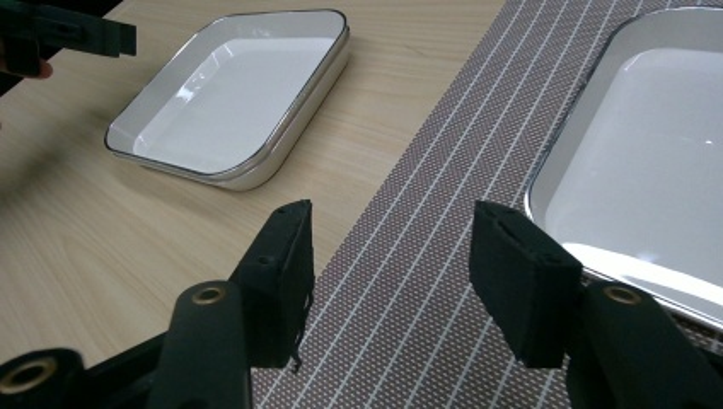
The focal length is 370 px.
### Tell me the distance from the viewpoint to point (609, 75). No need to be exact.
0.18 m.

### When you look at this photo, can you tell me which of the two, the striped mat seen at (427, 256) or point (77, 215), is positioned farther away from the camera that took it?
Point (77, 215).

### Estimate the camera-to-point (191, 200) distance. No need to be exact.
0.23 m.

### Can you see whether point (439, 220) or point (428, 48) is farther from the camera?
Point (428, 48).

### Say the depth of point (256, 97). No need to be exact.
0.27 m.

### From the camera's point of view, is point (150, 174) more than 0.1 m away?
Yes.

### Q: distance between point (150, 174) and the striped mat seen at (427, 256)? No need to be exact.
0.21 m.

